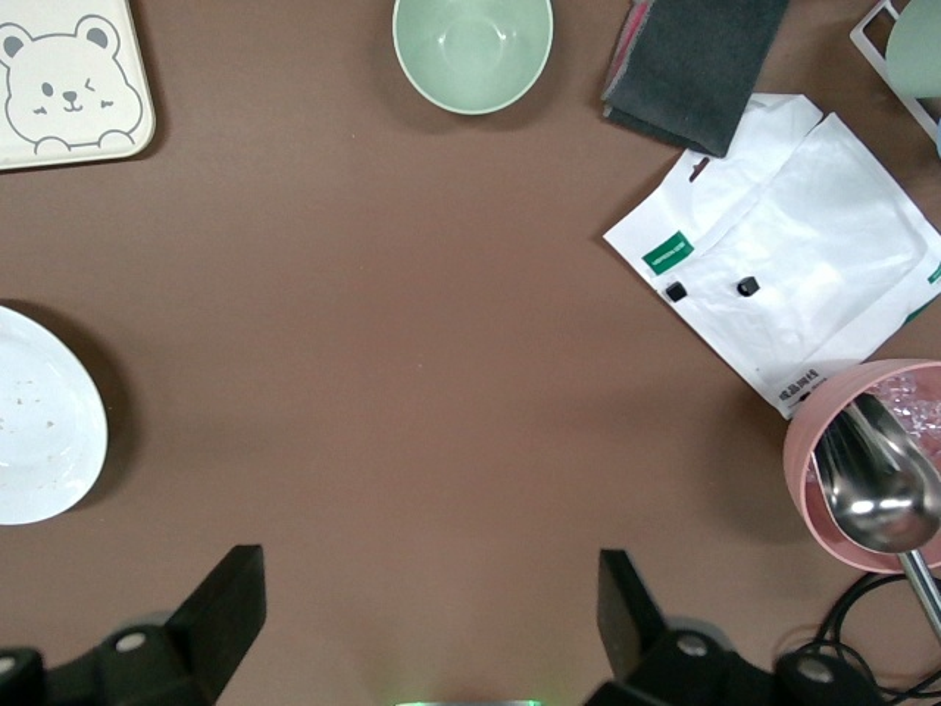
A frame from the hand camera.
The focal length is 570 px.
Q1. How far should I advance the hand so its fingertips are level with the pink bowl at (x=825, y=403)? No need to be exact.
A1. 0.32m forward.

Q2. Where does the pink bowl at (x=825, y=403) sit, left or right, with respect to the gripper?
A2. Going by the photo, right.

